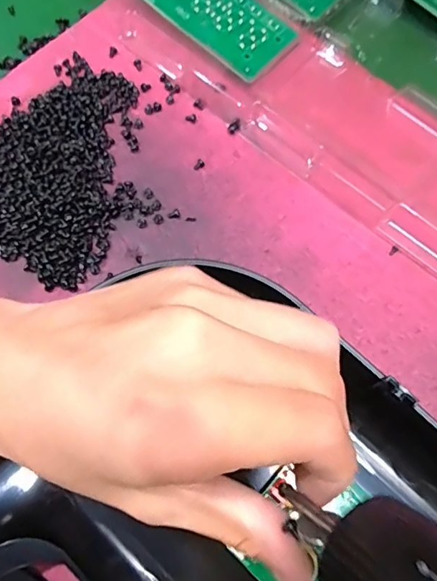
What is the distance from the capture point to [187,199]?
278 mm

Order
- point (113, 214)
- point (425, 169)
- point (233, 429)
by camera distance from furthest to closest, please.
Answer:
point (425, 169) → point (113, 214) → point (233, 429)

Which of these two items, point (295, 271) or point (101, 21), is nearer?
point (295, 271)

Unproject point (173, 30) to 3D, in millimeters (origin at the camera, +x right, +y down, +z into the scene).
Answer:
(-29, -165, 303)

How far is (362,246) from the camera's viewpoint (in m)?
0.279

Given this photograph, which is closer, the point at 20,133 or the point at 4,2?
the point at 20,133

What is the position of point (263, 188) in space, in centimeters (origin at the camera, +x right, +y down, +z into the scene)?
(2.7, -6.0, 28.4)

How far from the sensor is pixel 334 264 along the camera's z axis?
27.3 cm

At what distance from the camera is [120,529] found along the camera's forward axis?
22.1cm

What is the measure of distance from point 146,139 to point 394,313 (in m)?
0.174

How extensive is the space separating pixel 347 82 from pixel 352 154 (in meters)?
0.055

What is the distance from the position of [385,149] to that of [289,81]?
0.245ft

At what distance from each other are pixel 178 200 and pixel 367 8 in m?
0.196

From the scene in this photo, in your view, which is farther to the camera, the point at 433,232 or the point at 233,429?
the point at 433,232

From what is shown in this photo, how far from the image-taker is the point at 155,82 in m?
0.300

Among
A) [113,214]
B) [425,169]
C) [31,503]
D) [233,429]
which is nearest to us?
[233,429]

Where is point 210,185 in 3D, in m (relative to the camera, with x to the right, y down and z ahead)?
(-0.004, -0.061, 0.282)

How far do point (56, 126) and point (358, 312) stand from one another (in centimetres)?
19.9

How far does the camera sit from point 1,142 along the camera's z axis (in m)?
0.271

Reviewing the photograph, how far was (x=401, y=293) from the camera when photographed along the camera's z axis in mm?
272

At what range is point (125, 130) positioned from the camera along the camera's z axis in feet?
0.942

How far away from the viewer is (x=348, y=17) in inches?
12.75

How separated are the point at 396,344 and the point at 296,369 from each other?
0.140 meters
